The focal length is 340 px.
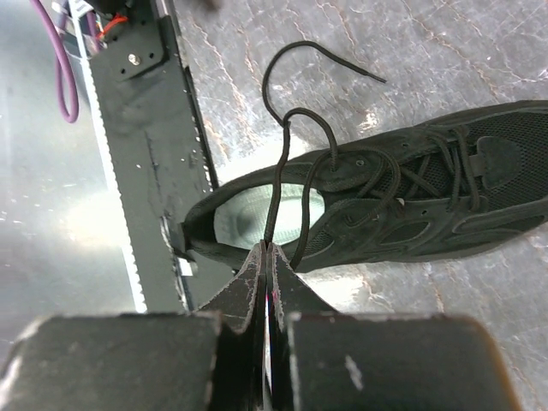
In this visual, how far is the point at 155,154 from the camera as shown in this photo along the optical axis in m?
0.360

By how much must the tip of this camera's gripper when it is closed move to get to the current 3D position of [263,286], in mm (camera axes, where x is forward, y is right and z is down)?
(-50, -1, 3)

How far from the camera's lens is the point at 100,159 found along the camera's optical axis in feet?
1.263

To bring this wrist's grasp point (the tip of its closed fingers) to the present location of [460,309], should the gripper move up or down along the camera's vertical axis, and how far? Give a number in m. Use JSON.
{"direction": "down", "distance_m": 0.061}

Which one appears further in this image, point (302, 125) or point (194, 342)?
point (302, 125)

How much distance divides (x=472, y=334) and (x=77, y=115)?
0.457m

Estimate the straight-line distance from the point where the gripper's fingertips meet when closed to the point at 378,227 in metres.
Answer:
0.077

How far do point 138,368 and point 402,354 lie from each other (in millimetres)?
25

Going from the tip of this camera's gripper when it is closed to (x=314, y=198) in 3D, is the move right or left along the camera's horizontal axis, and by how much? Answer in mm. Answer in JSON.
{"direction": "right", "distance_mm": 28}

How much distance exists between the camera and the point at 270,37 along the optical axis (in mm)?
318

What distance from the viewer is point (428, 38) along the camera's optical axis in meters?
0.271

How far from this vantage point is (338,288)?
29.5 centimetres

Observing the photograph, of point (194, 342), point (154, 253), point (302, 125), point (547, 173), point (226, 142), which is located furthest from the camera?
point (154, 253)

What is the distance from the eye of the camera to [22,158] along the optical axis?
43.1cm

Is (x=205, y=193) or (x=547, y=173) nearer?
(x=547, y=173)

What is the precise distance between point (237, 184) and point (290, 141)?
102 mm

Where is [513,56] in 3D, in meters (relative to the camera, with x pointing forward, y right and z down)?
(0.251, 0.182, -0.113)

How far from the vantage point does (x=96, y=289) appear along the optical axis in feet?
1.267

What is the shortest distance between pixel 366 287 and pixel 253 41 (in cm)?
25.3

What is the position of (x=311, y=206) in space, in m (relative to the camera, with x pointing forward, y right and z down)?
(0.208, 0.024, 0.000)

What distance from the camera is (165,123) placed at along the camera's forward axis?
0.356m

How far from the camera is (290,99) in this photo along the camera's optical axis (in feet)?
1.020

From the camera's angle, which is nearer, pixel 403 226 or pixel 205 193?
pixel 403 226

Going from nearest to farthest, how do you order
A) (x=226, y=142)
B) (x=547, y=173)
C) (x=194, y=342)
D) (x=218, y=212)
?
(x=194, y=342) < (x=547, y=173) < (x=218, y=212) < (x=226, y=142)

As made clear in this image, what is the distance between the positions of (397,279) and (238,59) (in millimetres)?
253

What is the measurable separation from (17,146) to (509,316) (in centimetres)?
57.0

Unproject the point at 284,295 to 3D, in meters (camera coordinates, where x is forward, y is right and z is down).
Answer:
(0.089, 0.003, 0.024)
